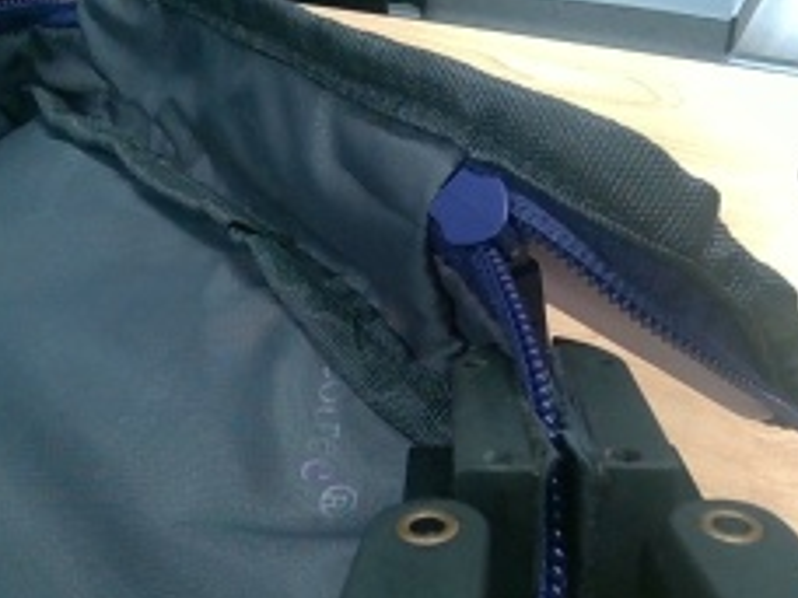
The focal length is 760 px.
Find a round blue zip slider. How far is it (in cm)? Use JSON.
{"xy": [470, 208], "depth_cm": 11.8}
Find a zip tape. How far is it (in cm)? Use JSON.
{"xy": [533, 396], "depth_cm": 9.6}
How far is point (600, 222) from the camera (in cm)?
11.1
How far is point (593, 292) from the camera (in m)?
0.12
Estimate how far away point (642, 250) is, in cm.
11.0
